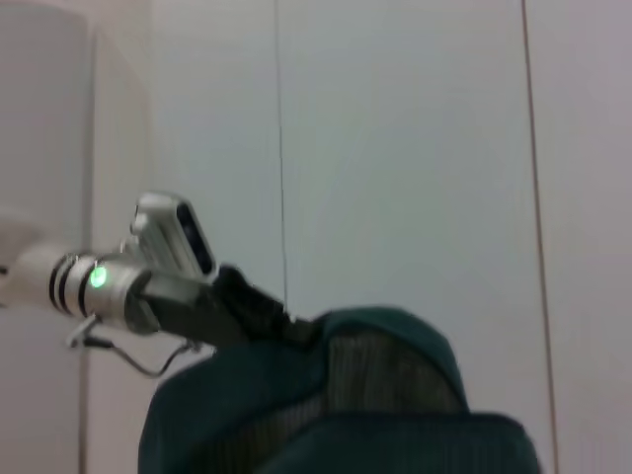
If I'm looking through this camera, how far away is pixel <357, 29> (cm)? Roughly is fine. approximately 74 cm
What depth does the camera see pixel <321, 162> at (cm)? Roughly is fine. approximately 77 cm
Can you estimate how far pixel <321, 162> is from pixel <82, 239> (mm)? approximately 788 mm
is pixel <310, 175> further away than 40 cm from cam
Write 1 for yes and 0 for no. 1
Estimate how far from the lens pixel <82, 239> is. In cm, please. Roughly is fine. approximately 134 cm
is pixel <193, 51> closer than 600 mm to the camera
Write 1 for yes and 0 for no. 0
